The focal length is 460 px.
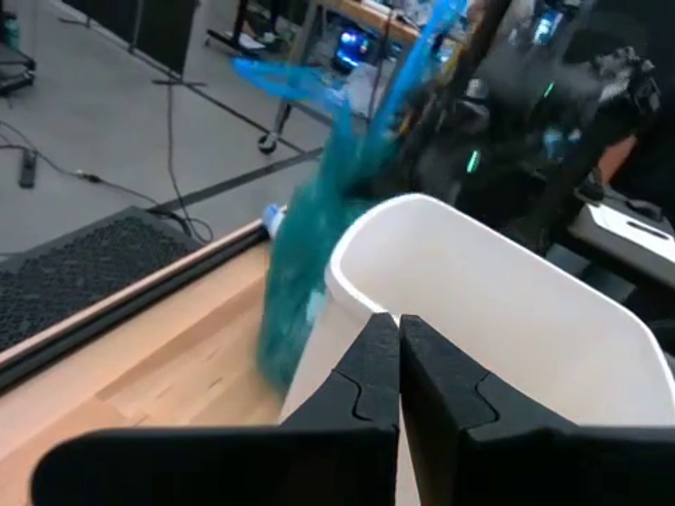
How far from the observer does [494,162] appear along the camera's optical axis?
45.6 cm

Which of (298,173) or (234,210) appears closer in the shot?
(234,210)

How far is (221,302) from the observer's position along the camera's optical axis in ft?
1.99

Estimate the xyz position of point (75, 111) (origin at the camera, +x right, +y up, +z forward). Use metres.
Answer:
(-1.578, 0.852, 2.813)

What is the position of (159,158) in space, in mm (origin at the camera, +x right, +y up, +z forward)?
(-1032, 552, 2703)

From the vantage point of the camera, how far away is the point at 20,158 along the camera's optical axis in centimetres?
229.2

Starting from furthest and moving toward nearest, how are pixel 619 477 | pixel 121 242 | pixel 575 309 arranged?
pixel 121 242 → pixel 575 309 → pixel 619 477

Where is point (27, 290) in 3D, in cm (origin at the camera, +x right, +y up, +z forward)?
(-53.9, -6.5, 81.2)

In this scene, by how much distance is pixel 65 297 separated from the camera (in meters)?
0.83

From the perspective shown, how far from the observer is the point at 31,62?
288.8 centimetres

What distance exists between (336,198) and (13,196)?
2.16 metres

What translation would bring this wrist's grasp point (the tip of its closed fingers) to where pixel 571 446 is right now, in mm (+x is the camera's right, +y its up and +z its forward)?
(4, 5, -73)

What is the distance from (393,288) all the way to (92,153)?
258.5 cm

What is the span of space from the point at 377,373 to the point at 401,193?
39.5cm

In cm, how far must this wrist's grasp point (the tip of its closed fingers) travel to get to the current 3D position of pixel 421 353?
2.8

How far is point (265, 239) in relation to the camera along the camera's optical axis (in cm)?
75.3

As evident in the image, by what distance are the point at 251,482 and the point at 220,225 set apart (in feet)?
7.70

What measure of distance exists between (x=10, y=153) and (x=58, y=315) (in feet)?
6.47

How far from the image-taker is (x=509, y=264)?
0.38 m

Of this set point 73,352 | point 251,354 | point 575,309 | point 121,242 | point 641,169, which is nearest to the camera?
point 575,309

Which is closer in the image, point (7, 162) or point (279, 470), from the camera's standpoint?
point (279, 470)

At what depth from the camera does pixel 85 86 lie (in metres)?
3.10

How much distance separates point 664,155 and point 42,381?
6.379ft

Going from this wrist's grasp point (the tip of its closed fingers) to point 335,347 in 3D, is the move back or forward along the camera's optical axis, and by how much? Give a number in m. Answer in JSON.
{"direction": "forward", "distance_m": 0.160}

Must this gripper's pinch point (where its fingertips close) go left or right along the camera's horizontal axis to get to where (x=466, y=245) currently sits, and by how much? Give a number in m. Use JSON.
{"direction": "right", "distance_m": 0.096}

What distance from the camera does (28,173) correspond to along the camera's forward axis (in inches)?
86.26

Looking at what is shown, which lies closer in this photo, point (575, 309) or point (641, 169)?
point (575, 309)
